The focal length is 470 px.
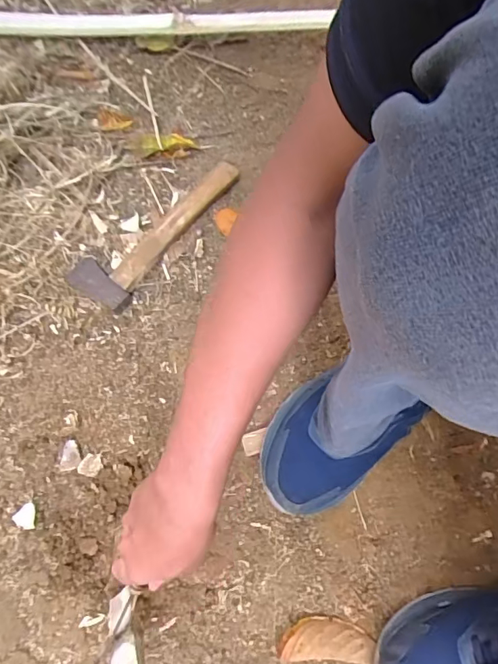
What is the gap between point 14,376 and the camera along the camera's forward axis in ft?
1.89

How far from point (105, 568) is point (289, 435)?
252 mm

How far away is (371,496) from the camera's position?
0.53 m

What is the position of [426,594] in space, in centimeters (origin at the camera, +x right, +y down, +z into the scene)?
(18.3, 27.1, 48.4)

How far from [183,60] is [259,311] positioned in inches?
27.06

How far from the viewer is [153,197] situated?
68.3cm

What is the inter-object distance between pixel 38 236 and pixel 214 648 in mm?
535

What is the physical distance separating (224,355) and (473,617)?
0.35 metres

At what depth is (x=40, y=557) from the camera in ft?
1.68

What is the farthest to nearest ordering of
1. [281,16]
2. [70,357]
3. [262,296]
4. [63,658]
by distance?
[281,16] → [70,357] → [63,658] → [262,296]

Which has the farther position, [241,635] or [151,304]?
[151,304]

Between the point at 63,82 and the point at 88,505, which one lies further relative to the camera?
the point at 63,82

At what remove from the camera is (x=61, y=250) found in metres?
0.62

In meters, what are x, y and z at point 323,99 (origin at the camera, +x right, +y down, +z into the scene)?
(0.037, -0.115, 0.232)

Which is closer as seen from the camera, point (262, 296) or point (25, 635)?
point (262, 296)

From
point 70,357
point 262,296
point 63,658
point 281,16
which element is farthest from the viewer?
point 281,16

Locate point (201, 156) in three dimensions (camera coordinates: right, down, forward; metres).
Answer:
(-0.072, -0.268, 0.716)

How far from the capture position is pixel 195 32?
2.552 ft

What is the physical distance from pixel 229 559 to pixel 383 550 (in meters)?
0.17

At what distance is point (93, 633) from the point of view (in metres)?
0.49

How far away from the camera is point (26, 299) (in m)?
0.60

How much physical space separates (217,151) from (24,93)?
0.32 metres

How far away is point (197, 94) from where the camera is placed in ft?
2.54
